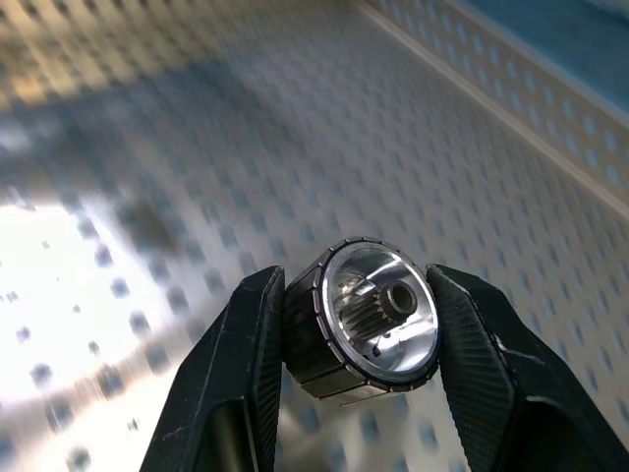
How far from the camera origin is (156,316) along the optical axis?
0.418 feet

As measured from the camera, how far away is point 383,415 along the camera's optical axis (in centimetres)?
12.5

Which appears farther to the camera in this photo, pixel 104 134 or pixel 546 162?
pixel 546 162

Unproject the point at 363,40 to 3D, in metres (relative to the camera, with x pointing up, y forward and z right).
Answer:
(0.135, 0.263, 0.037)

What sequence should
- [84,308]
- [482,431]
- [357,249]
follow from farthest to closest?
1. [84,308]
2. [357,249]
3. [482,431]

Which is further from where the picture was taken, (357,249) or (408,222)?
(408,222)

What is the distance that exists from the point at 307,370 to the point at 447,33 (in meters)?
0.275

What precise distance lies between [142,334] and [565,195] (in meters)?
0.225

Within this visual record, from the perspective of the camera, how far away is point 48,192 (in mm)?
144

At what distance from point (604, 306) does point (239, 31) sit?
24.5 cm

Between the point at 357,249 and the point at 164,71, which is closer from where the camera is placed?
the point at 357,249

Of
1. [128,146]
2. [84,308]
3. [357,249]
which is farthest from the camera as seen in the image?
[128,146]

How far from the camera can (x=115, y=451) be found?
105 mm

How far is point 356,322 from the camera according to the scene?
0.087 m

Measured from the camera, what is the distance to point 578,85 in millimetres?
234

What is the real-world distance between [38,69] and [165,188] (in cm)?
9.4

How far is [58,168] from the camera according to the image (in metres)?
0.151

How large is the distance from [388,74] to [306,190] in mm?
122

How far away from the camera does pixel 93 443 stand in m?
0.104

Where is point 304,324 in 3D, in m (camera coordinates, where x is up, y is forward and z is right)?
(-0.018, 0.083, -0.001)

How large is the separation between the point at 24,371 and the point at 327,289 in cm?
9.4

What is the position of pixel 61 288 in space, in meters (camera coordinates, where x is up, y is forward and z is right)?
(-0.017, 0.126, -0.081)

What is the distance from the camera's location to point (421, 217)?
18.0cm
